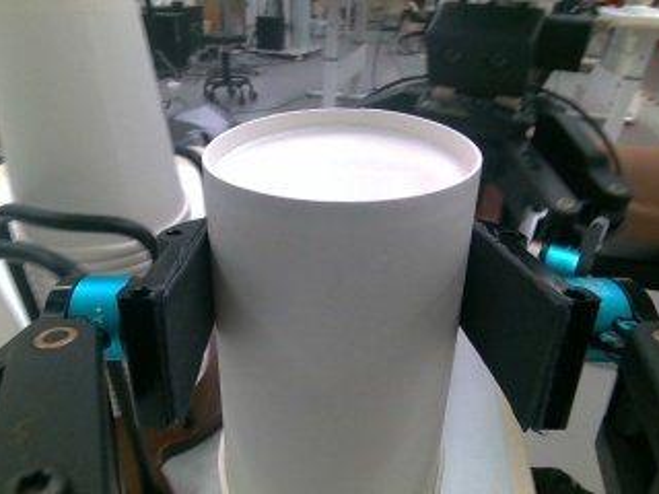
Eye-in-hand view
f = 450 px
Query: Which is closer to where the photo was taken from, the spot at (x=517, y=171) or the spot at (x=244, y=361)?
Result: The nearer one is the spot at (x=244, y=361).
Query: what is distance of the spot at (x=439, y=208) to the camera
Roughly is fine.
Result: Roughly 0.07 m from the viewpoint.
Query: How far apart, point to point, are the spot at (x=134, y=44) and the white paper cup at (x=338, y=256)? Roughly is fine.
Result: It's about 0.14 m.
Query: What is the distance between the camera and the white paper cup at (x=338, y=256)? Roughly is fine.
Result: About 0.07 m.
Query: the camera and the spot at (x=186, y=95) more than 7.3 m apart? Reply YES or NO.
Result: NO.
Query: I'd like the distance from the camera to the spot at (x=322, y=447). Roughly is fine.
Result: Roughly 0.09 m.
